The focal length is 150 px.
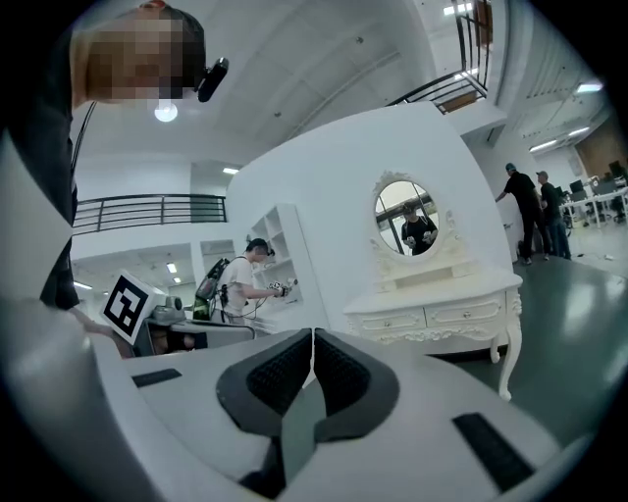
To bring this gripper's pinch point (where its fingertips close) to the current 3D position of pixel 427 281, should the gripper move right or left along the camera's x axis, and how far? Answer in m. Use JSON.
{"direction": "right", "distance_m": 0.750}

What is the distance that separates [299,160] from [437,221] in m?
1.521

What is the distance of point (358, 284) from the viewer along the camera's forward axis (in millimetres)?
1282

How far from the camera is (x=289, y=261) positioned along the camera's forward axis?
1.538m

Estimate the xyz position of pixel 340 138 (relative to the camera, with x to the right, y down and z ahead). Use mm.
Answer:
(276, -1111, 1173)

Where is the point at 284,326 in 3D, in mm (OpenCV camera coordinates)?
(-245, 630, 1223)

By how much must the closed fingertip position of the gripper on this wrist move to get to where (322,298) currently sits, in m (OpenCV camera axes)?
(0.123, 0.420, 1.487)

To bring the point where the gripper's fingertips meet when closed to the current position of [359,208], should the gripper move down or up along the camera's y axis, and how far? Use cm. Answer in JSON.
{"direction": "up", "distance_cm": 45.3}

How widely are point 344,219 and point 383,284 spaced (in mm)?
652

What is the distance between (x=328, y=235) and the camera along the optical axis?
144.0cm

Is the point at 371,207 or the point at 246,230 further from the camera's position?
the point at 246,230

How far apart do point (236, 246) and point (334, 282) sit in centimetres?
240.3

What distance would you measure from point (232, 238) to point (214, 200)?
121.1 centimetres

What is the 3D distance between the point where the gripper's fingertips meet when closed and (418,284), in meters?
1.027

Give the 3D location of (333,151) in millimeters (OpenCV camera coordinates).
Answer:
(207, -1015, 1254)

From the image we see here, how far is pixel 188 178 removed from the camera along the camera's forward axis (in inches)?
115.46

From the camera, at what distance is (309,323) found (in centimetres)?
141.9

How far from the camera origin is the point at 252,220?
2.420m

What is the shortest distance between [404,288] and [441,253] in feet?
1.130

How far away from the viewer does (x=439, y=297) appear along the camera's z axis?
55.7 cm

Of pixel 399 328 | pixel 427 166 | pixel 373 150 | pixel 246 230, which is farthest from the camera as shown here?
pixel 246 230

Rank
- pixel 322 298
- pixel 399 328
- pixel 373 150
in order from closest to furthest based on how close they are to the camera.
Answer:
pixel 399 328, pixel 373 150, pixel 322 298

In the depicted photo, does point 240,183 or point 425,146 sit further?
point 240,183

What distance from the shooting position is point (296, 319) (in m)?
1.335

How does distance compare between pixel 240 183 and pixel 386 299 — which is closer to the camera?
pixel 386 299

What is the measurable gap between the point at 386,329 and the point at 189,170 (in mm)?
5126

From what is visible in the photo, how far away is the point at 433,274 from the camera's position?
778 millimetres
